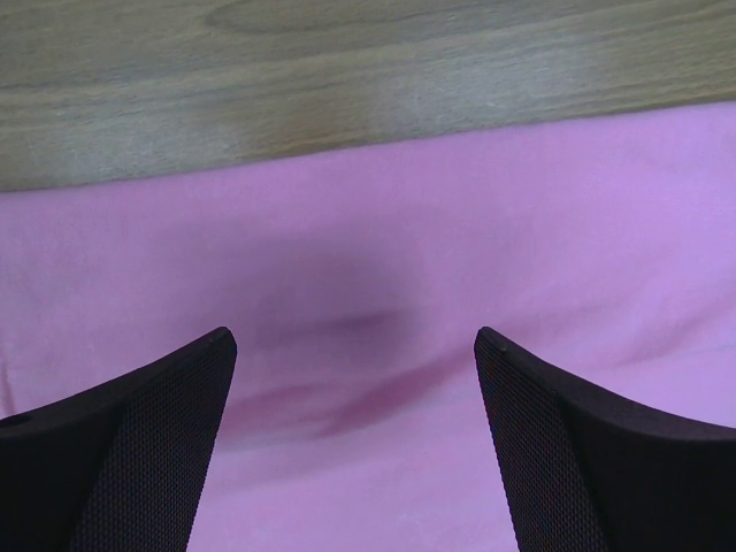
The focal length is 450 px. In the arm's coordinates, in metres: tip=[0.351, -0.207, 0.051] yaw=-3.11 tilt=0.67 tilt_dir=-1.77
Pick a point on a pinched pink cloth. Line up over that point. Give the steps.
Pinched pink cloth: pixel (353, 267)
Going straight down, the gripper lands at: (342, 313)
Offset right in the image ≈ 0.005 m
Offset up in the image ≈ 0.019 m
Image right, in the arm's axes = (cos(yaw), sin(yaw)) = (cos(-3.11), sin(-3.11)) = (-1.000, -0.032)
Image up, in the arm's axes = (-sin(yaw), cos(yaw)) = (0.032, -1.000)
Move = offset right × image right + offset up × image up = 0.005 × (-1.000, -0.032) + 0.019 × (0.032, -1.000) = (-0.004, -0.019) m
Target = tip + move = (0.351, -0.207) + (-0.004, -0.019) = (0.347, -0.226) m
Distance to move = √((-0.004)² + (-0.019)²) = 0.019 m
Lined up already (within 0.02 m)? 0.019 < 0.02, so yes
